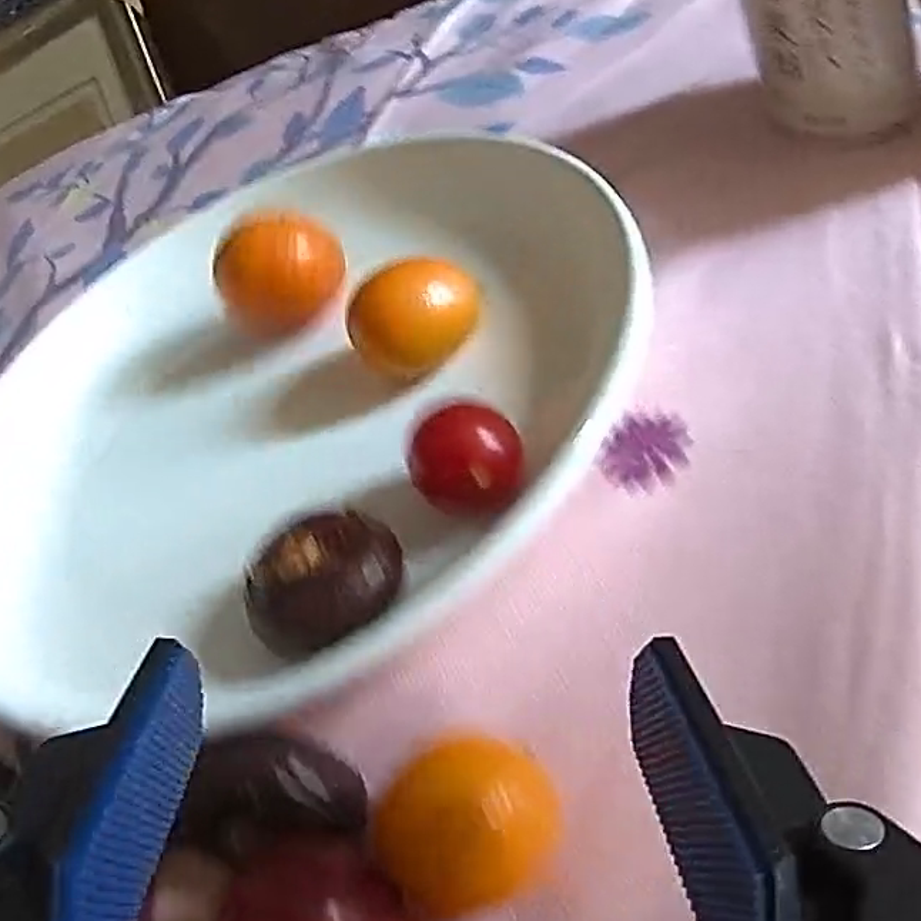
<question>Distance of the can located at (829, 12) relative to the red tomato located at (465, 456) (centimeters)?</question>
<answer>19.8cm</answer>
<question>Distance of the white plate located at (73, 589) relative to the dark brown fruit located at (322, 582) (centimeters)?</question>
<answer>11.5cm</answer>
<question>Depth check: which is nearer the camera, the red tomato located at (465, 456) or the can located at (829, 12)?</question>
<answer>the red tomato</answer>
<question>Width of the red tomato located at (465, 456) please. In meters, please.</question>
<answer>0.028m</answer>
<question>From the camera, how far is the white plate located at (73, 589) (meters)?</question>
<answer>0.268m</answer>
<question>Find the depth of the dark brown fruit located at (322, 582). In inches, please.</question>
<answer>7.8in</answer>
